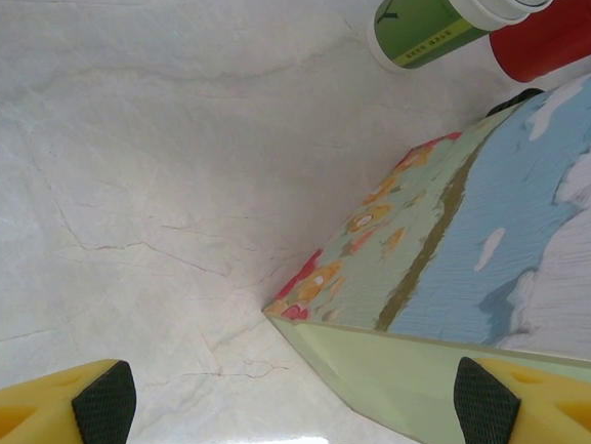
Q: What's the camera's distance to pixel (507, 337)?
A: 12 cm.
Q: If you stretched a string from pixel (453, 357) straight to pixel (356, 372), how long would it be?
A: 10 cm.
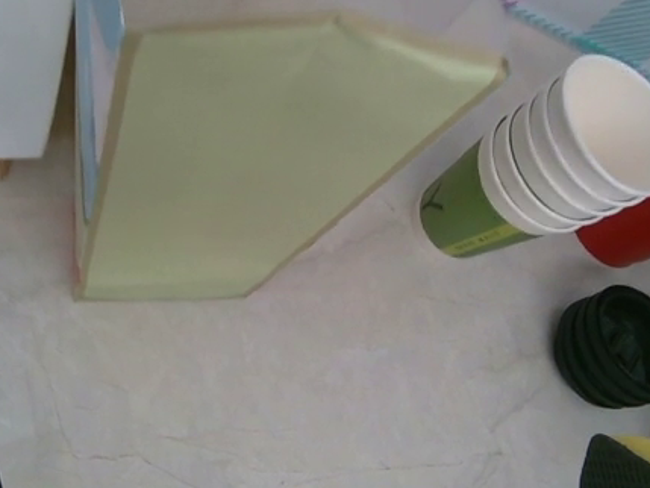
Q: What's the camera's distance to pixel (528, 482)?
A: 45 cm.
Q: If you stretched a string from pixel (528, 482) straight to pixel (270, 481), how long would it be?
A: 20 cm.
